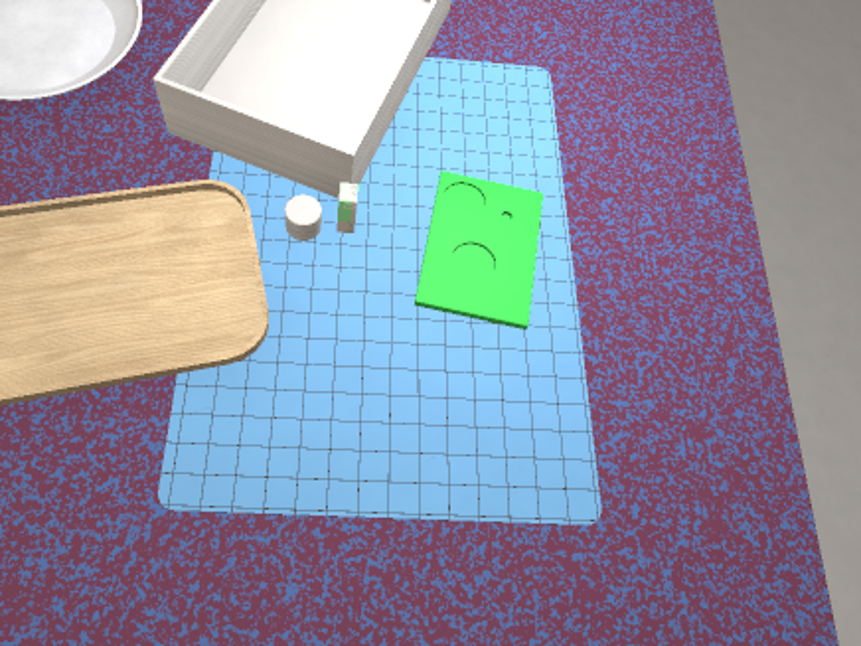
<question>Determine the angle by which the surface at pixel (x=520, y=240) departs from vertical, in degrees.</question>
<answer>90 degrees.</answer>
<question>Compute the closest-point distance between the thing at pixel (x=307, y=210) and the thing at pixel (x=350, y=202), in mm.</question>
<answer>15 mm.</answer>
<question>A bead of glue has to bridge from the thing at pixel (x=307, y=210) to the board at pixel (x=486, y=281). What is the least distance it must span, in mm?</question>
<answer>104 mm.</answer>
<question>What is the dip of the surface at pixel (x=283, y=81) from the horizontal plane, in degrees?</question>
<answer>0 degrees.</answer>
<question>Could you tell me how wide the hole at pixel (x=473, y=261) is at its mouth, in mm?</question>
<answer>44 mm.</answer>
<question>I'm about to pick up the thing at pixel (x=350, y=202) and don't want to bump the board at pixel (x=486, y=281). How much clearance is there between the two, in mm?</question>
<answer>71 mm.</answer>
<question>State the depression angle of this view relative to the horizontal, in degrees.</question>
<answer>64 degrees.</answer>
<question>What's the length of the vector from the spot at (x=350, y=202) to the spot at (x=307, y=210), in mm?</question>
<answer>46 mm.</answer>
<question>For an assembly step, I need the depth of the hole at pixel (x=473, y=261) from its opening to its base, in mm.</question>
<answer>4 mm.</answer>
